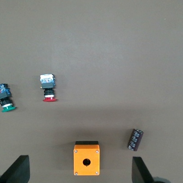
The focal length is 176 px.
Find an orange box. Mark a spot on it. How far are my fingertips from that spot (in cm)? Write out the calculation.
Where the fingertips would meet: pixel (82, 161), depth ≈ 16.4 cm
Orange box: pixel (86, 158), depth ≈ 48.9 cm
Ahead = object depth - fingertip depth = 48.9 - 16.4 = 32.5 cm
Right of the fingertips ≈ -1.0 cm
Down from the fingertips ≈ 11.1 cm
Straight-line distance = sqrt(ahead^2 + right^2 + down^2) = sqrt(32.5^2 + (-1.0)^2 + 11.1^2) = 34.4 cm
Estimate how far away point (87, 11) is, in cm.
49.9
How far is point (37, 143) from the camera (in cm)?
54.1
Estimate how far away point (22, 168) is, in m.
0.14
